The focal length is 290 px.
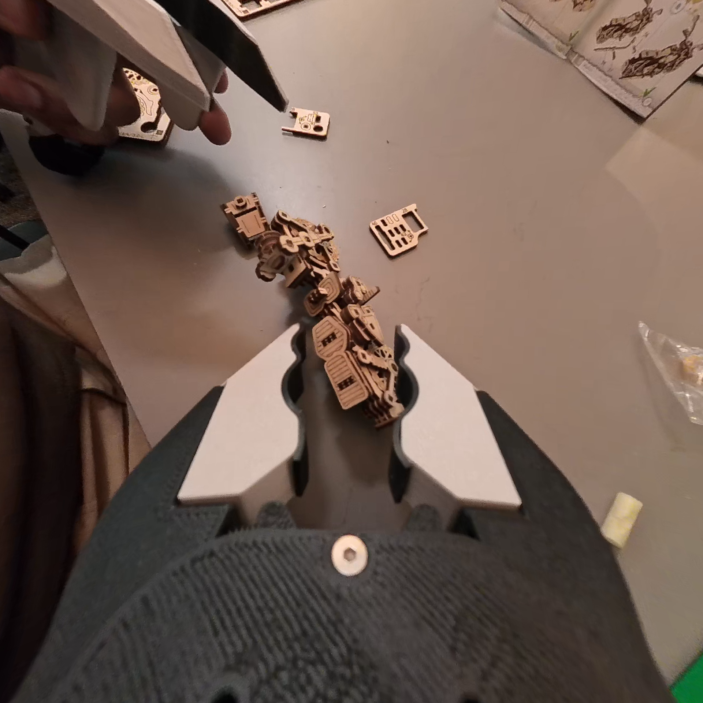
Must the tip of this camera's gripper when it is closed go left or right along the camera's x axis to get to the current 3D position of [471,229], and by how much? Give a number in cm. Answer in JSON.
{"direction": "right", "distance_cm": 8.3}

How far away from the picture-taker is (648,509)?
0.157 metres

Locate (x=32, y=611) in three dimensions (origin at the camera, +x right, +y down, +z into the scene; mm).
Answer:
(-152, 124, 141)

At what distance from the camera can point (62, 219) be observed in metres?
0.182

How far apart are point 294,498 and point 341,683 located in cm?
11.6

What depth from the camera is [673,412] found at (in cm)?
17.4

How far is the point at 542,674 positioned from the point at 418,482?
0.113ft

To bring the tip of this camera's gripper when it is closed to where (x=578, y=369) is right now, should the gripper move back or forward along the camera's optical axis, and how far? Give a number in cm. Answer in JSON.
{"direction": "forward", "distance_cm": 2.5}

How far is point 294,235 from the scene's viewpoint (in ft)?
0.507

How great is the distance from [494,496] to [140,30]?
0.561ft

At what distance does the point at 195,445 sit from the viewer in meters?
0.073

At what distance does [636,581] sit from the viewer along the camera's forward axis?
14.6 cm

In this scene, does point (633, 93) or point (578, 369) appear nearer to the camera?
point (578, 369)

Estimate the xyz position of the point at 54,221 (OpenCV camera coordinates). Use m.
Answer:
(-0.182, -0.080, 0.181)

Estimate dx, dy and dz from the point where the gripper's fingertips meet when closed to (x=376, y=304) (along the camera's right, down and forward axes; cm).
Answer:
(1.6, -1.4, 2.8)

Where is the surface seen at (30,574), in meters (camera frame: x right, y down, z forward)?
(-0.155, 0.108, 0.143)

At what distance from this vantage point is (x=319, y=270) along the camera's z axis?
0.153 m

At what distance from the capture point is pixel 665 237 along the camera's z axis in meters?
0.213

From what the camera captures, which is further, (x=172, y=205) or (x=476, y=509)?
(x=172, y=205)

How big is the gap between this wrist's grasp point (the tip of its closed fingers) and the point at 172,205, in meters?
0.146

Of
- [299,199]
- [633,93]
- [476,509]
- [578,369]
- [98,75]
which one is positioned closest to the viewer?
[476,509]

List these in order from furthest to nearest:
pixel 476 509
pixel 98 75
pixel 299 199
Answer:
1. pixel 299 199
2. pixel 98 75
3. pixel 476 509

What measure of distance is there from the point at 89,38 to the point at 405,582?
19.1 centimetres

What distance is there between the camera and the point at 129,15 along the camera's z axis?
0.094 meters

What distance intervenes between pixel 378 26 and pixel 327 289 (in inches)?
11.07

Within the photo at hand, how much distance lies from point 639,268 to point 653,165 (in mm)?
103

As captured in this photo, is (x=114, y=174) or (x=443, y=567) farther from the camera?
(x=114, y=174)
